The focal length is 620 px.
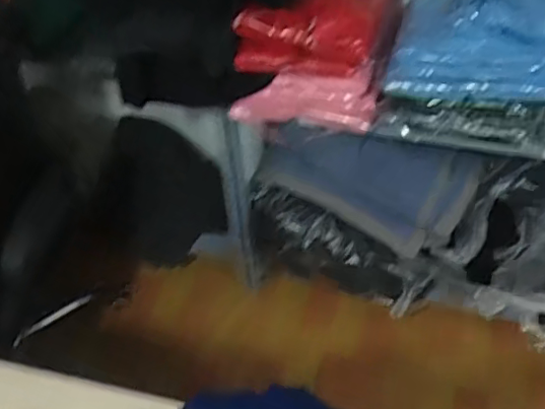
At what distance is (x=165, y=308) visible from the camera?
1890 millimetres

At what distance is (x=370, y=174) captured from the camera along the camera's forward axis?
1.46 meters

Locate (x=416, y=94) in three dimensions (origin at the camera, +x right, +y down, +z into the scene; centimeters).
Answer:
(27.3, -20.8, 116.8)

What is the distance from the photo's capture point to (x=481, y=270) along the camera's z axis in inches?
55.41

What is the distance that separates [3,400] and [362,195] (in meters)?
0.94

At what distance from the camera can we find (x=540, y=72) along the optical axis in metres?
1.09

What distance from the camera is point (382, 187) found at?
1.49 m

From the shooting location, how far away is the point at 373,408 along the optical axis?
195.0 cm

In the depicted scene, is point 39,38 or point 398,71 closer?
point 398,71

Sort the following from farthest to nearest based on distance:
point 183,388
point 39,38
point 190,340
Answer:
point 190,340
point 183,388
point 39,38

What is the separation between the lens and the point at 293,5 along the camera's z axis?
1279mm

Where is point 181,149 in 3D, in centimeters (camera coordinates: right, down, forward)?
(-28.6, -17.2, 194.0)

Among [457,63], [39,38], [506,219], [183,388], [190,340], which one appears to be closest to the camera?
[457,63]

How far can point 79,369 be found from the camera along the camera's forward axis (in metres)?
1.64

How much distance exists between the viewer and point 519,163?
4.662ft

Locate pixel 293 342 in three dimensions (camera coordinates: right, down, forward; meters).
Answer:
(0.068, 0.438, 1.965)

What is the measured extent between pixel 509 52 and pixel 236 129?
0.60 meters

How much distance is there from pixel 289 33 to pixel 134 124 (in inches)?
32.45

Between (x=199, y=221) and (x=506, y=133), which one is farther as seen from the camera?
(x=199, y=221)

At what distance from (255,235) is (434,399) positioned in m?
0.81

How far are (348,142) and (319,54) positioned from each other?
0.872ft

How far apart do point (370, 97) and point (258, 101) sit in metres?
0.23

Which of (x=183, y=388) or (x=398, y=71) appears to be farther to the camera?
(x=183, y=388)
